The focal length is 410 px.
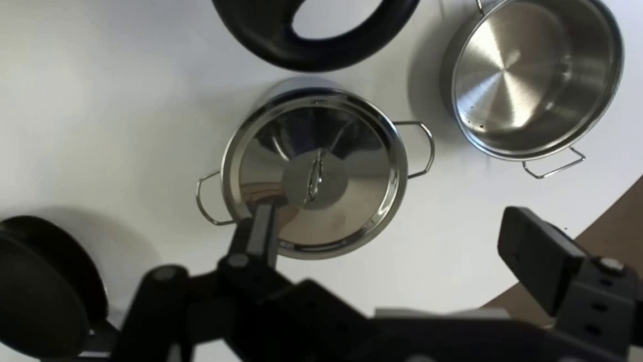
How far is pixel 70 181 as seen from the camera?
0.900 ft

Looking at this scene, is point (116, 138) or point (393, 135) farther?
point (116, 138)

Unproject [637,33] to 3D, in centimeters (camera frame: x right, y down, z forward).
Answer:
(20.6, -9.6, 27.1)

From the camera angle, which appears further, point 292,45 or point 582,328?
point 292,45

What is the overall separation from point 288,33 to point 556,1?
0.585ft

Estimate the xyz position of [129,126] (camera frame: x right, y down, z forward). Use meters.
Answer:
(-0.126, -0.036, 0.264)

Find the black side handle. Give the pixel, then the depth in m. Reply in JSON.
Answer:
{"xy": [313, 54], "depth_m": 0.151}

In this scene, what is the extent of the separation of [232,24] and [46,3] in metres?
0.160

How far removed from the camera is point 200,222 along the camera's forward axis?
29.4 centimetres

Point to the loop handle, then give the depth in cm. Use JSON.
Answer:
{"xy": [315, 178], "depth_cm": 21.3}

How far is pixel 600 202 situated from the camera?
12.54 inches

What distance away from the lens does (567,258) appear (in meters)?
0.127

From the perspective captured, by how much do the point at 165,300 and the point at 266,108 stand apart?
0.123m

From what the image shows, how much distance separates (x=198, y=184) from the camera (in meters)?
0.280

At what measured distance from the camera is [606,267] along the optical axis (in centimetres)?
11.8

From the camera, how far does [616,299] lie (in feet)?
0.318

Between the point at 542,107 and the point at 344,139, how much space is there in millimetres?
158

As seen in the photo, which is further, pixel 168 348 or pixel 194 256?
pixel 194 256

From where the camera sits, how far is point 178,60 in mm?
251
